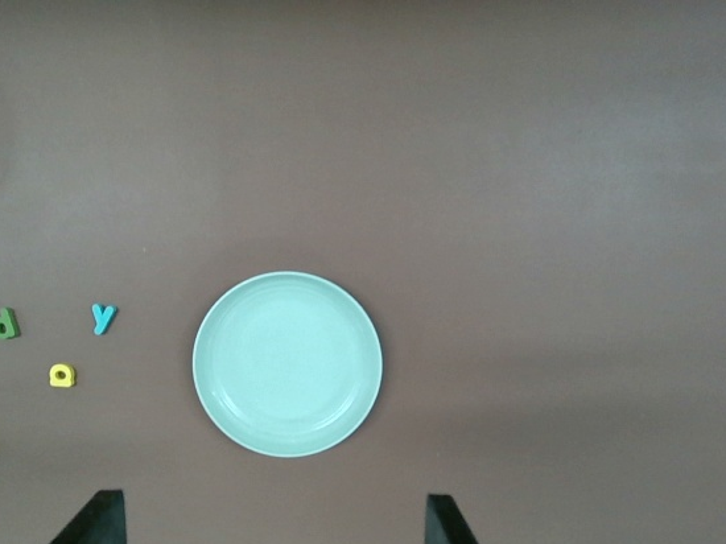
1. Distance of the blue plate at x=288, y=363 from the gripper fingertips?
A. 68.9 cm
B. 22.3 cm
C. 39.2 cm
C
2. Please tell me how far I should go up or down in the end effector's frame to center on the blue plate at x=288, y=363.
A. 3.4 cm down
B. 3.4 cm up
A
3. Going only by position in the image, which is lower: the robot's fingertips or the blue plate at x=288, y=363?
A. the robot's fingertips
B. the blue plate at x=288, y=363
A
